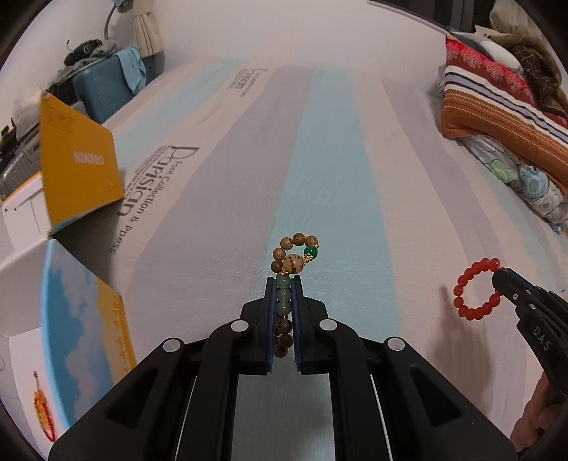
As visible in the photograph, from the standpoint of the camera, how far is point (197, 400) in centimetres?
4.0

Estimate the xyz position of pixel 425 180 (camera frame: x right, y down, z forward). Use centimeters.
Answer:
(29.1, -10.6, 36.4)

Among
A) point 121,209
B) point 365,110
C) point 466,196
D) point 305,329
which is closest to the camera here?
point 305,329

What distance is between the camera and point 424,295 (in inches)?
8.33

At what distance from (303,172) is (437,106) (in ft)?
2.817

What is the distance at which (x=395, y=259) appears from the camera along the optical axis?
0.243 metres

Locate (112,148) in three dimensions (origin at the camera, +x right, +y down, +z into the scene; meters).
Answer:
(-0.273, -0.136, 0.252)

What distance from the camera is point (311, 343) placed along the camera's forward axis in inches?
2.74

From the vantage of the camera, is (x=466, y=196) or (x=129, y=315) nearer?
(x=129, y=315)

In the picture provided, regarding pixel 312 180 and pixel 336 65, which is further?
pixel 336 65

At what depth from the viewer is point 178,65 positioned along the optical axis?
0.771 meters

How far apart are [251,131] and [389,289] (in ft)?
1.291

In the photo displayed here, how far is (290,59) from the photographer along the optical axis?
0.742m

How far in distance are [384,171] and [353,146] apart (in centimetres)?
9.0

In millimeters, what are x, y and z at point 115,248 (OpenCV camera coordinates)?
(-221, 20, 226)

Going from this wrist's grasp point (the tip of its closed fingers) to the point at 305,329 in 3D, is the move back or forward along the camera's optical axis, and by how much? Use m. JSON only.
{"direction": "back", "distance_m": 0.054}

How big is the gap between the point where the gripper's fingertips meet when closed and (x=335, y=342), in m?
0.067

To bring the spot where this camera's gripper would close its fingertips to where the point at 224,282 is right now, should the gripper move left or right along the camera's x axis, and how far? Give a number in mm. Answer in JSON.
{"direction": "left", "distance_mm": 59}

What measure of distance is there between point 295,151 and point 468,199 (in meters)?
0.390

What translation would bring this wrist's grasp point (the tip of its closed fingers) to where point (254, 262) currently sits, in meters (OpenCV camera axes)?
(-0.029, -0.003, 0.100)

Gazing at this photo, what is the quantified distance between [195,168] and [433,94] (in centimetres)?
112.1

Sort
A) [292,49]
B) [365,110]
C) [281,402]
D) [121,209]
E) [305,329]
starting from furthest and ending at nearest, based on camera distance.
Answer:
[292,49] > [365,110] > [121,209] > [281,402] > [305,329]

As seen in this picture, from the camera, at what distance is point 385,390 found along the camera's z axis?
0.165 ft

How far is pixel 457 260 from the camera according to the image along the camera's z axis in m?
0.243

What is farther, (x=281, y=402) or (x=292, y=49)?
(x=292, y=49)

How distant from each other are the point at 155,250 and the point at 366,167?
1.185ft

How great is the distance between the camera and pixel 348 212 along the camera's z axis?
28.9 cm
